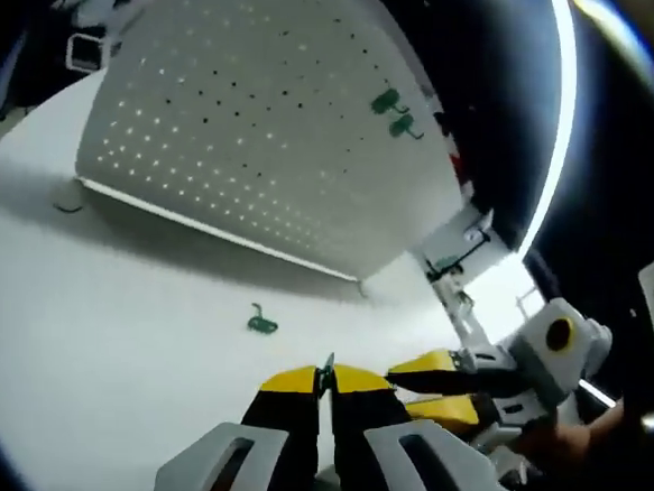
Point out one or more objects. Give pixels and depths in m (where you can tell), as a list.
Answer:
- pegboard [260,137]: 0.259 m
- white tabletop [103,317]

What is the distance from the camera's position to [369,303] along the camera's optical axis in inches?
25.91

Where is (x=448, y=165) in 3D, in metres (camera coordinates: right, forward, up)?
(0.241, 0.413, 0.161)

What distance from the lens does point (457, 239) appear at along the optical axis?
457.8 centimetres

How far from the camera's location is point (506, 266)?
13.437 ft

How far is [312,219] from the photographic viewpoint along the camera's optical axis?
410 mm

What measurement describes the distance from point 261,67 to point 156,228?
24.0 cm

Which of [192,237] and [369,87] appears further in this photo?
[192,237]

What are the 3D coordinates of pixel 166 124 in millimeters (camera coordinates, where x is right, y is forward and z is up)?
(-175, 195, 136)

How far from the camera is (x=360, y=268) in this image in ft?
2.048

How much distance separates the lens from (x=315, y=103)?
247 mm

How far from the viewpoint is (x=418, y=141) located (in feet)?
1.126

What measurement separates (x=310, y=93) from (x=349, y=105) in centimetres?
5.5

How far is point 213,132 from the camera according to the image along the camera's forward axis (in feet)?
0.752

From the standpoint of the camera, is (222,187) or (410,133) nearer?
(222,187)

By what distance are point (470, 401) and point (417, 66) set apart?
372.9 centimetres

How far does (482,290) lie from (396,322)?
15.255 feet

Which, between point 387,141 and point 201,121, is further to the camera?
point 387,141
